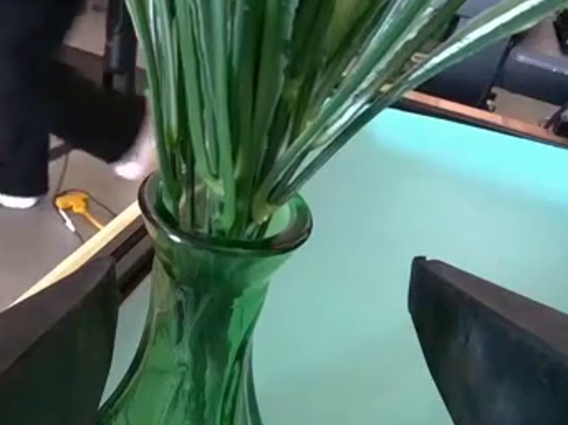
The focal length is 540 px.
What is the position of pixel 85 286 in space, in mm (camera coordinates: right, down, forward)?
(-33, 12, 86)

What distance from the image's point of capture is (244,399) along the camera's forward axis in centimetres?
13.3

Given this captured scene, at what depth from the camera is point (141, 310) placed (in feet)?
0.806

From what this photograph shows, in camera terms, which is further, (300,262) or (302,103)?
(300,262)

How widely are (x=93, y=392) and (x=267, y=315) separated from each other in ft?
0.602

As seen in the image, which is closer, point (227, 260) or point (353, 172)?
point (227, 260)

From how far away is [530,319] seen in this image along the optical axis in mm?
82

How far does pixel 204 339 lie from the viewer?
0.392 feet

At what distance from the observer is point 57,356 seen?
0.073 metres

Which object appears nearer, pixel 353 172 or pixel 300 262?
pixel 300 262

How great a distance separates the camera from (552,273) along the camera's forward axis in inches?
14.51

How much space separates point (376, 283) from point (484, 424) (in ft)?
0.743

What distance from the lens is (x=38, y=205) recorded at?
5.550 feet

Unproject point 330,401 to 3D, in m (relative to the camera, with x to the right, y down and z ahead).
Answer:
(0.019, 0.080, 0.235)

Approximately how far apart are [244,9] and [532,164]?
0.466m

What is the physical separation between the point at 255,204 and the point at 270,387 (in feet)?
0.483

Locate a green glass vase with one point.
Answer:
[189, 348]

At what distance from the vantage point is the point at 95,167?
196.7cm
